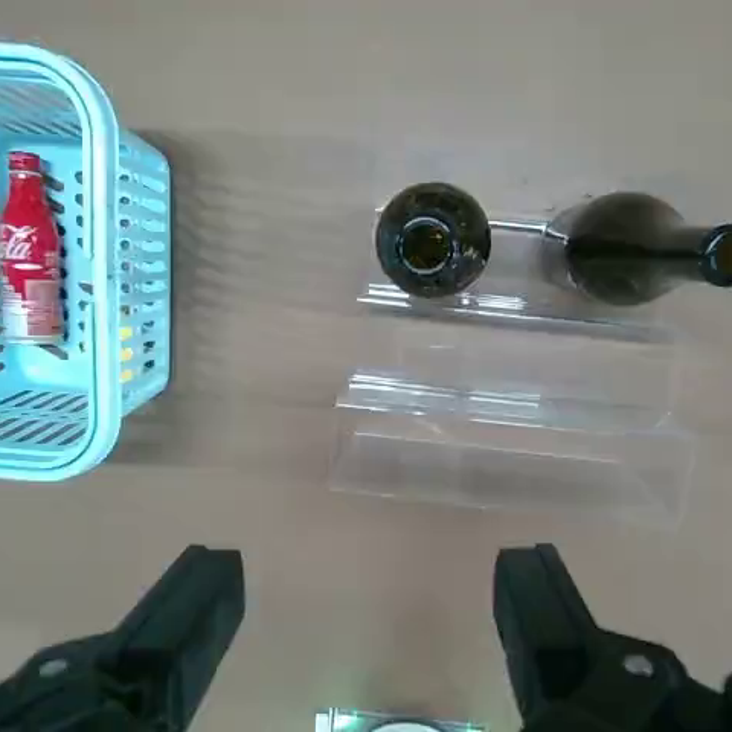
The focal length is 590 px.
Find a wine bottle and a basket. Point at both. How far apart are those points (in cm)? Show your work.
Wine bottle: pixel (630, 247), depth: about 36.1 cm
Basket: pixel (6, 410), depth: about 55.9 cm
Gap across the image: about 53.3 cm
Depth gap = 55.9 - 36.1 = 19.8 cm
Total distance = sqrt(gap across the image^2 + depth gap^2) = sqrt(53.3^2 + 19.8^2) = 56.9 cm
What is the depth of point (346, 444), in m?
0.629
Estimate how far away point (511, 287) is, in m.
0.591
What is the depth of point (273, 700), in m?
0.689
